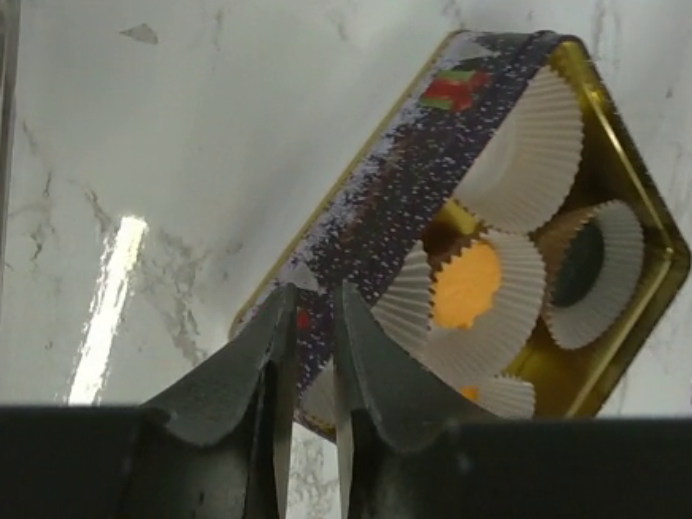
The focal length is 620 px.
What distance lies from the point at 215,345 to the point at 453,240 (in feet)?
0.345

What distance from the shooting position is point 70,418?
0.035 metres

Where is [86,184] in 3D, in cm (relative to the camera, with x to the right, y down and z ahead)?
(-8.4, -2.4, 19.6)

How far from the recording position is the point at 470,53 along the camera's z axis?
0.240 metres

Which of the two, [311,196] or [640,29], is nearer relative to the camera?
[311,196]

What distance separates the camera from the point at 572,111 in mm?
260

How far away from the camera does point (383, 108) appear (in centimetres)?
25.2

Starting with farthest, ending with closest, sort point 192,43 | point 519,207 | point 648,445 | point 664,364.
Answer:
point 664,364 > point 519,207 > point 192,43 > point 648,445

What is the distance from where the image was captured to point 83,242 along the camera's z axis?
0.202 meters

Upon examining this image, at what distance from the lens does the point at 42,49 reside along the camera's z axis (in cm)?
17.6

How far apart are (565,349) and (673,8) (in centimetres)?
19.6

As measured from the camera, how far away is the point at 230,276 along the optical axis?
23.7 centimetres

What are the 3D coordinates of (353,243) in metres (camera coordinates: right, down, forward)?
(0.002, -0.006, 0.221)

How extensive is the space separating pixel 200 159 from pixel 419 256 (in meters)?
0.092

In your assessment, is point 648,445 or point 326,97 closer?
point 648,445

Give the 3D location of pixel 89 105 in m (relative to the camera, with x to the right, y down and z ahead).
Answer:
(-0.081, -0.048, 0.189)

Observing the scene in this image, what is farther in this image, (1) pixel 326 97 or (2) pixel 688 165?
(2) pixel 688 165

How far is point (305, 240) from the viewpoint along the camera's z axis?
24.4 cm

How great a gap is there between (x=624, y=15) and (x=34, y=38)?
0.282 meters

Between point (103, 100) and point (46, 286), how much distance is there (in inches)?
2.50

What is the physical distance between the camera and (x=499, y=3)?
0.269 metres

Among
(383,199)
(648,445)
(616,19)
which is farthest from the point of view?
(616,19)

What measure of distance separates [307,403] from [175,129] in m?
0.103
